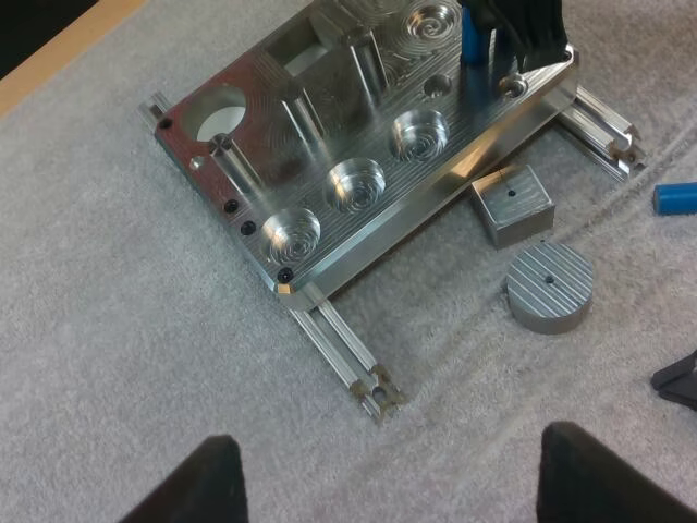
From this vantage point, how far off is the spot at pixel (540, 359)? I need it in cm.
40.5 centimetres
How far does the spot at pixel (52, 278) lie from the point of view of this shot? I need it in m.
0.517 metres
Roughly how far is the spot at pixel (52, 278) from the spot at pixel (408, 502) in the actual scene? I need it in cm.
32.3 centimetres
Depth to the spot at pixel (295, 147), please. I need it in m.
0.443 metres
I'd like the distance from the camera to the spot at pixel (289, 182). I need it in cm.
43.3 centimetres
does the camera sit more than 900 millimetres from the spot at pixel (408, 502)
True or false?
false
